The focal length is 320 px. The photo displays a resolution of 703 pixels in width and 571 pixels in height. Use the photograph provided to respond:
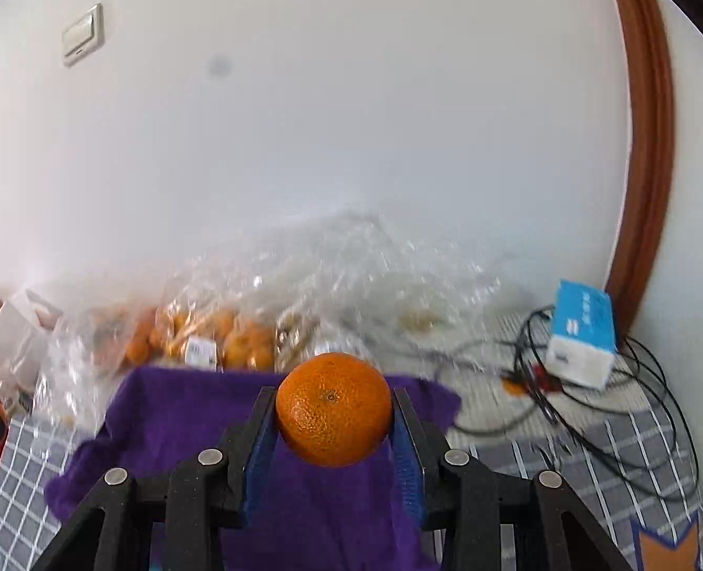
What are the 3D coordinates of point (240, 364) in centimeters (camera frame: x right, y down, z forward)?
(-13.4, 9.4, 36.4)

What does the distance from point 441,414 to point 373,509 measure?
0.385ft

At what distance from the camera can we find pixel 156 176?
1.221 ft

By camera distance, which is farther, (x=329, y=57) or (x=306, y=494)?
(x=329, y=57)

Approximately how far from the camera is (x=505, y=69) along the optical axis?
29.8 cm

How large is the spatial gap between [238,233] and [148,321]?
195mm

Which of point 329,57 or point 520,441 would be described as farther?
point 329,57

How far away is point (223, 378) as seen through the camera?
0.321 m

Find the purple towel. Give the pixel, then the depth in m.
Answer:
(181, 429), 0.289 m

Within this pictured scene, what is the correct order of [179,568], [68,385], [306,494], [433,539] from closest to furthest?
[179,568] < [433,539] < [306,494] < [68,385]

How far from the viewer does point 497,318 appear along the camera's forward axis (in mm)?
411

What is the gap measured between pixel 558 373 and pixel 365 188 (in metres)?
0.325

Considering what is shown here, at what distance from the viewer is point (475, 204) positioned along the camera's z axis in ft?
1.274

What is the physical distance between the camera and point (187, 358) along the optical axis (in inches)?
14.67

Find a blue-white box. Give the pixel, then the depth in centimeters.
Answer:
[583, 335], 29.3 centimeters

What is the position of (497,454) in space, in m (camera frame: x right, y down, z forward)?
(0.138, 0.152, 0.245)

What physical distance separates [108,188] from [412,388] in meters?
0.504

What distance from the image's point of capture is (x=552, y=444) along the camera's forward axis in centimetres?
24.5

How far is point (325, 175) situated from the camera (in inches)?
14.89
